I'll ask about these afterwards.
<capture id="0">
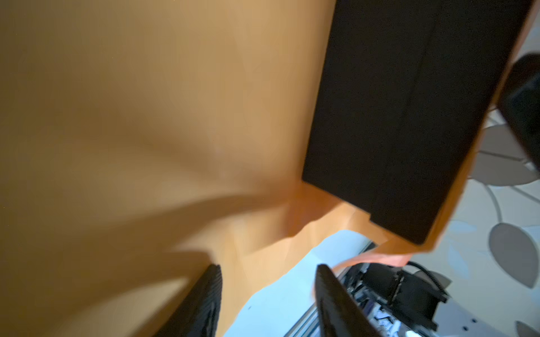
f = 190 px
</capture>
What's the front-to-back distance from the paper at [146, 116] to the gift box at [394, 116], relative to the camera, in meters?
About 0.035 m.
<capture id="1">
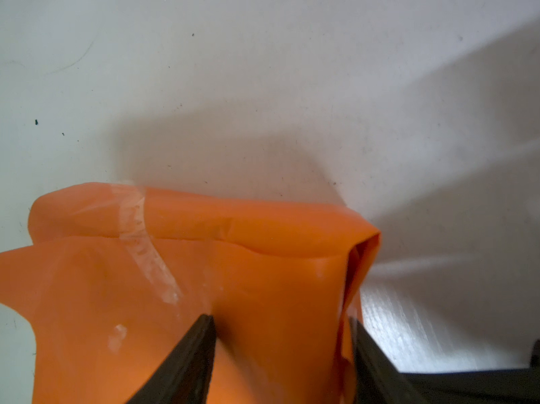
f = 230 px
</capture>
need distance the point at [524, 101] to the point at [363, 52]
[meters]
About 0.082 m.
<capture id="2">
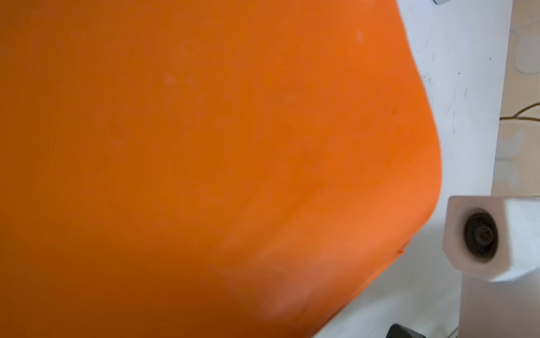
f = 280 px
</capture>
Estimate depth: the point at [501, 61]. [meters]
About 0.404 m.
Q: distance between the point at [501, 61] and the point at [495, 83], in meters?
About 0.045 m.
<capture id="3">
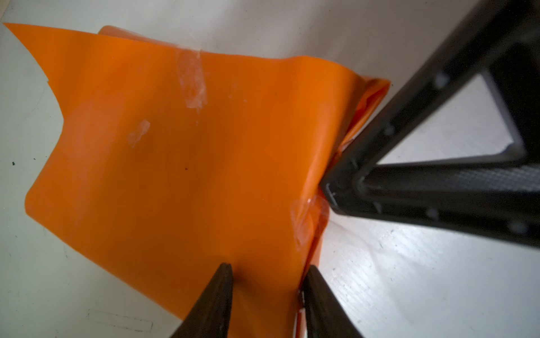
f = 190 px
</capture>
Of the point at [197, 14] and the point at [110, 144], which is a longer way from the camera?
The point at [197, 14].
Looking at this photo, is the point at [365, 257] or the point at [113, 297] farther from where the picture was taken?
The point at [113, 297].
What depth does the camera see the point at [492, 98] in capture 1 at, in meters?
About 0.109 m.
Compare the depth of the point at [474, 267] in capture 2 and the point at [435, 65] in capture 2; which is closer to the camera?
The point at [474, 267] in capture 2.
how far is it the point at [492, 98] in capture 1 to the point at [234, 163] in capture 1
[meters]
About 0.150 m.
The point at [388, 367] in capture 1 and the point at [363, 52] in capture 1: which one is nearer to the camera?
The point at [388, 367] in capture 1.
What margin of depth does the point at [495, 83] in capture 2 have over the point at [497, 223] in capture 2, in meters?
About 0.307 m.
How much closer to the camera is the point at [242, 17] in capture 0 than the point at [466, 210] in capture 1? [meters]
0.052 m.
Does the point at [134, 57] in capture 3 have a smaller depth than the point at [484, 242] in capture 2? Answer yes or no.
No.
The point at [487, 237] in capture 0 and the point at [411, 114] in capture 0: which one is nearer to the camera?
The point at [411, 114] in capture 0.
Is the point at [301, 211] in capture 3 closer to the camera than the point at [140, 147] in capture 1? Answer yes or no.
Yes.
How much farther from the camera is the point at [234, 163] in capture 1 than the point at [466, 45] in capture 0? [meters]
0.090 m.
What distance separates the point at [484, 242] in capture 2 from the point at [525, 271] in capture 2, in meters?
About 0.015 m.
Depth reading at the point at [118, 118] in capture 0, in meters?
About 0.053 m.
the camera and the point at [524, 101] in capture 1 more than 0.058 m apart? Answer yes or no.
Yes.
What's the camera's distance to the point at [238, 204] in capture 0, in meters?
About 0.098 m.
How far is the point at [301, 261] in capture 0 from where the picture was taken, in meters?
About 0.185 m.
